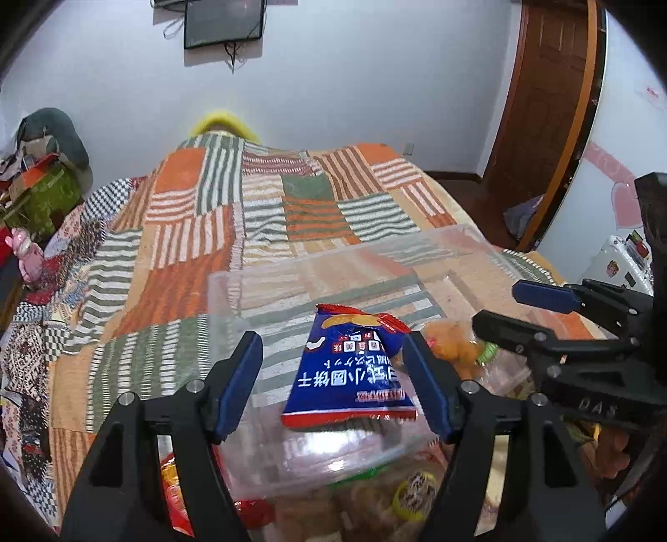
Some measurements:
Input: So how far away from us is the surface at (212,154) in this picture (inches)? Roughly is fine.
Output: 22
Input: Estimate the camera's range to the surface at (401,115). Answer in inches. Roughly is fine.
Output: 57
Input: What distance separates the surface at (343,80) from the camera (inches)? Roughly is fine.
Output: 46
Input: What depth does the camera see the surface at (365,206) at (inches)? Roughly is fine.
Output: 20
